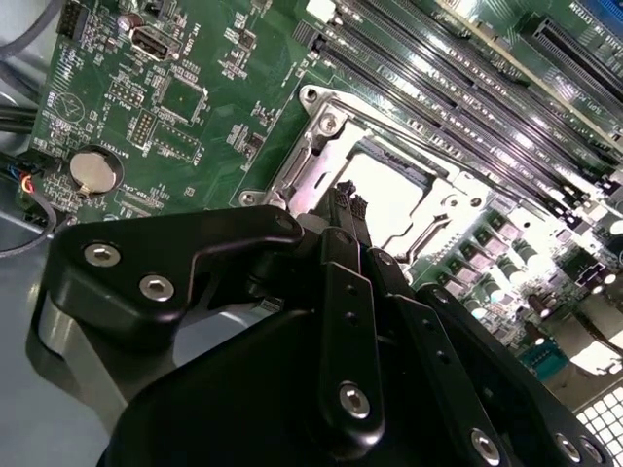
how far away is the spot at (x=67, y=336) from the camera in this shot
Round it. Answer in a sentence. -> The photo places the spot at (x=67, y=336) at a depth of 7 cm.
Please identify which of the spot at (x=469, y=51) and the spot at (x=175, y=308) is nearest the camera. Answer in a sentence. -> Weighing the spot at (x=469, y=51) against the spot at (x=175, y=308) for camera distance, the nearer is the spot at (x=175, y=308).
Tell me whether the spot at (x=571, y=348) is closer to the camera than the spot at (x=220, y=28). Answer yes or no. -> no
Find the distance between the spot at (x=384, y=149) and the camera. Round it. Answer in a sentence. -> The range from the camera to the spot at (x=384, y=149) is 17 cm.
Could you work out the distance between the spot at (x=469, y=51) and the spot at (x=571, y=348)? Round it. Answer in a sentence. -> The segment joining the spot at (x=469, y=51) and the spot at (x=571, y=348) has a length of 16 cm.
